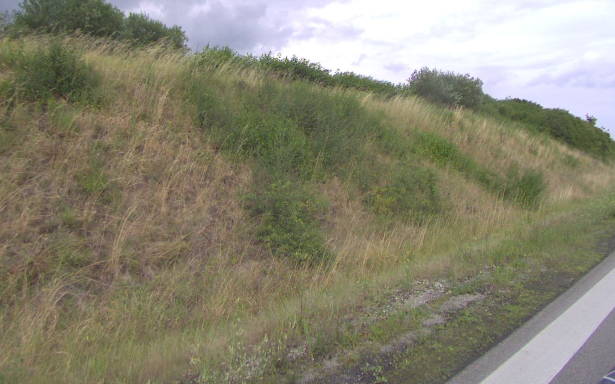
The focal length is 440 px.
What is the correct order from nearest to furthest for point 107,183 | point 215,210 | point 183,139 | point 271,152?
1. point 107,183
2. point 215,210
3. point 183,139
4. point 271,152

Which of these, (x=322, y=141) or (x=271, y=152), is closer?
(x=271, y=152)

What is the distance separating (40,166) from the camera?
6289mm

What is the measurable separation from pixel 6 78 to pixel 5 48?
176 cm

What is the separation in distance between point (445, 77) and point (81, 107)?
162ft

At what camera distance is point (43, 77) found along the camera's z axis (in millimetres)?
7591

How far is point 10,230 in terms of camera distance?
5.19 meters

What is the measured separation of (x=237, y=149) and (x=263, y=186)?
4.61ft

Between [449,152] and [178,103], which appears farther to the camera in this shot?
[449,152]

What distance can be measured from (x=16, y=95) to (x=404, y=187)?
27.1 ft

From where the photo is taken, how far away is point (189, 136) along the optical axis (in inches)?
363

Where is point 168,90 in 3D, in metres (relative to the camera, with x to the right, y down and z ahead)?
(-3.33, -2.34, 10.25)

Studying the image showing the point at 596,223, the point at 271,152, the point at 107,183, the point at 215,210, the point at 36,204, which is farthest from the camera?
the point at 596,223

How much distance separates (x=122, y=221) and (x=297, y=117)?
698cm

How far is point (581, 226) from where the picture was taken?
10.2 m

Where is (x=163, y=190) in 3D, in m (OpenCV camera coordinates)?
(-2.36, -0.02, 7.07)

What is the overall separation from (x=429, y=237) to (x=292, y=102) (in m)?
5.09

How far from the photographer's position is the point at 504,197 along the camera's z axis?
54.5 feet

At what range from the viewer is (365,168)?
1197 centimetres

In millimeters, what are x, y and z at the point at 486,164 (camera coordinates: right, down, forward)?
(6624, -1002, 17361)

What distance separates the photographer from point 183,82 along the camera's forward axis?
428 inches

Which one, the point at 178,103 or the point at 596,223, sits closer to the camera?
the point at 178,103

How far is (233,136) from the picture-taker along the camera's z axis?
30.1 ft
